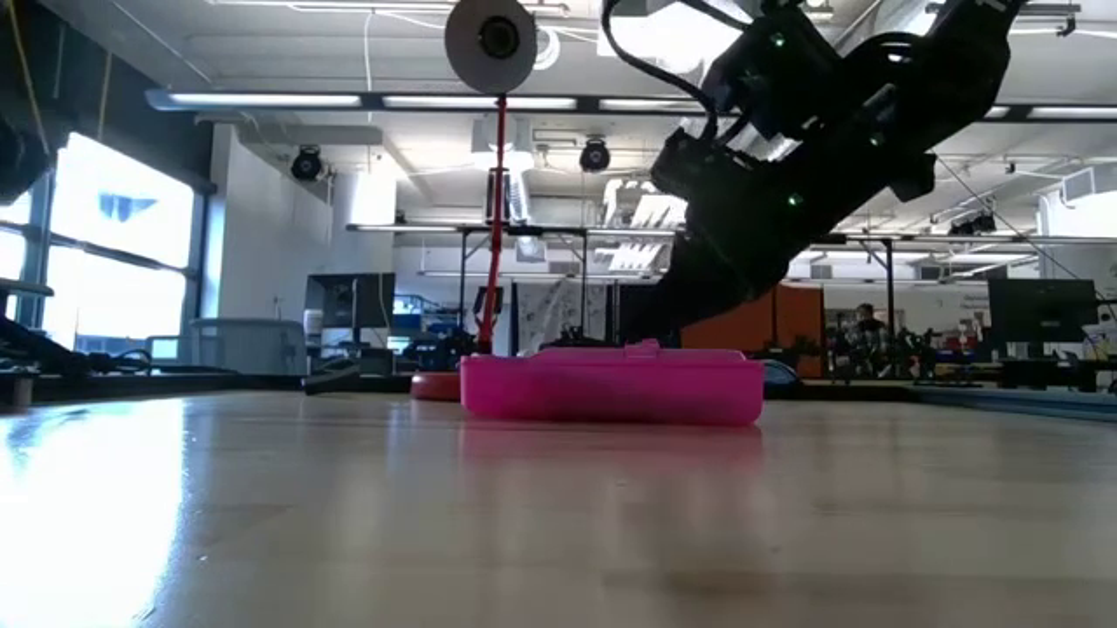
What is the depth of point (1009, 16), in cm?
36.2
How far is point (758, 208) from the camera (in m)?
0.355
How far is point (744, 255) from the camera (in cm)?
29.2
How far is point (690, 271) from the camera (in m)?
0.364
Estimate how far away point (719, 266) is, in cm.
34.1
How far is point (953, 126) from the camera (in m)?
0.348
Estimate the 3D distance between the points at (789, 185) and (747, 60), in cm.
8.3
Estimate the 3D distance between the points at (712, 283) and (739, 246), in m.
0.051
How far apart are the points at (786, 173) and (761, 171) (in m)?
0.015
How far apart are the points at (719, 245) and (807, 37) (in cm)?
18.0
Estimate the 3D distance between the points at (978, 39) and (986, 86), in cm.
3.5
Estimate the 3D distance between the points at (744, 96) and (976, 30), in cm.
14.2
